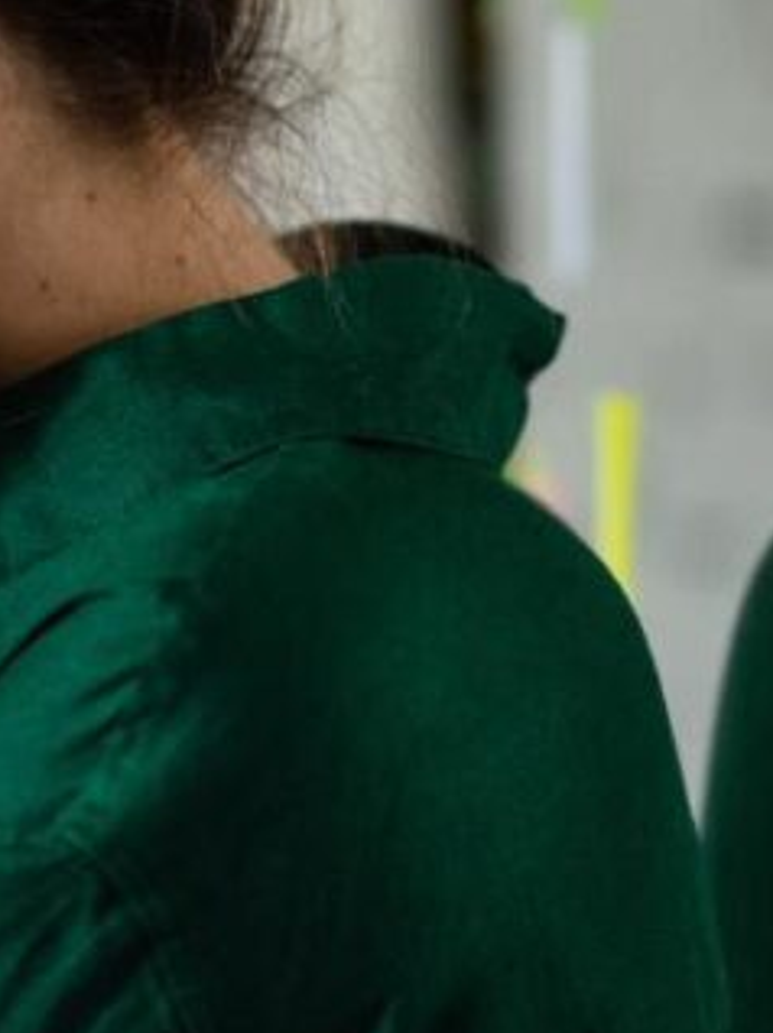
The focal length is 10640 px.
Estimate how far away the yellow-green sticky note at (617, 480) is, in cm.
305.2
